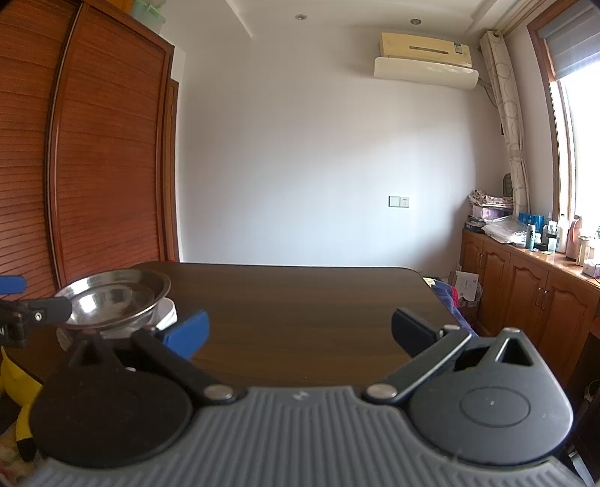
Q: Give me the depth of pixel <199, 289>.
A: 0.45 m
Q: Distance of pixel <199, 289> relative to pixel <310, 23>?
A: 2.33 m
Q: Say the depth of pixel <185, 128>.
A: 2.15 m
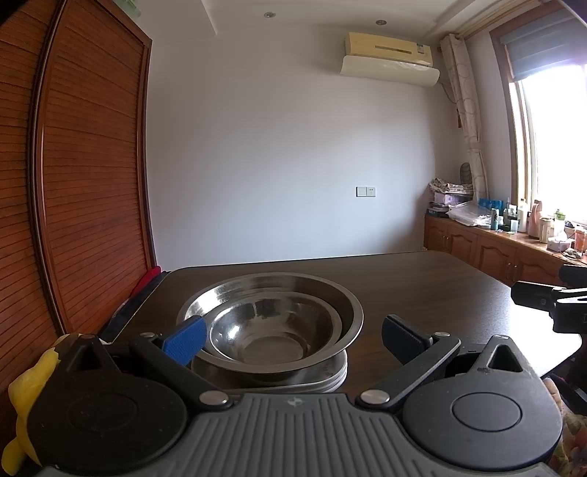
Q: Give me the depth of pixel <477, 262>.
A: 1.48 m
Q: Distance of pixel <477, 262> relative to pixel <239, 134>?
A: 1.95 m
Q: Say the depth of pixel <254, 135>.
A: 1.96 m
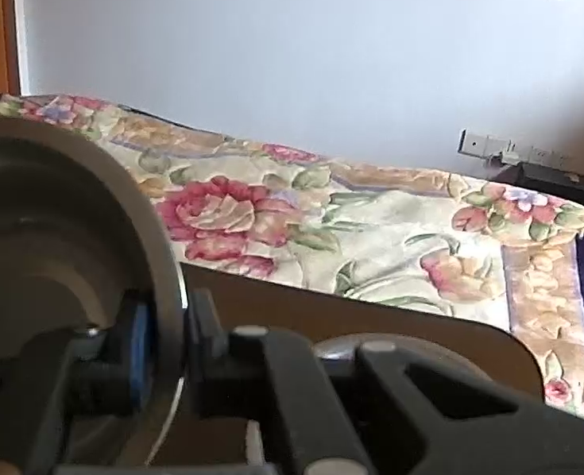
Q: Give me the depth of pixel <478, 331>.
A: 0.35 m
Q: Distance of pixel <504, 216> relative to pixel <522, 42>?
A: 0.84 m
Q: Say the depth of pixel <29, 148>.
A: 0.14 m
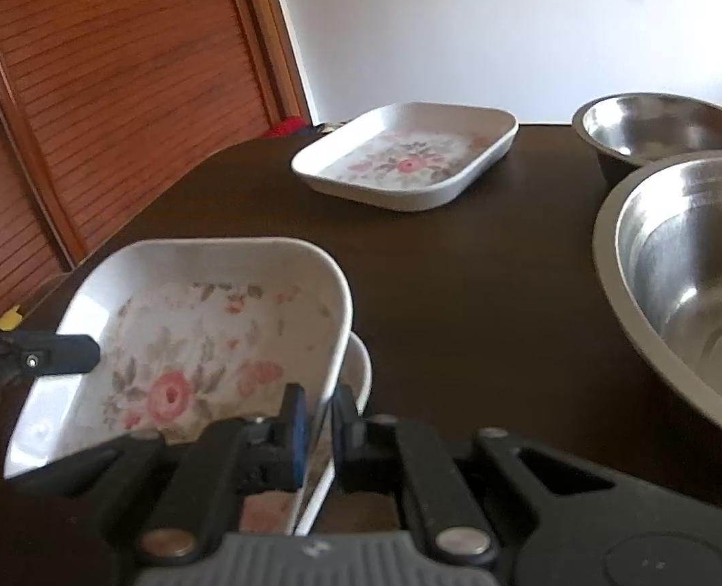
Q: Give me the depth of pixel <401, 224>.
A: 0.28 m
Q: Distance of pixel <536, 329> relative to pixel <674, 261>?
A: 0.07 m
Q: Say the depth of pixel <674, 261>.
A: 0.17 m
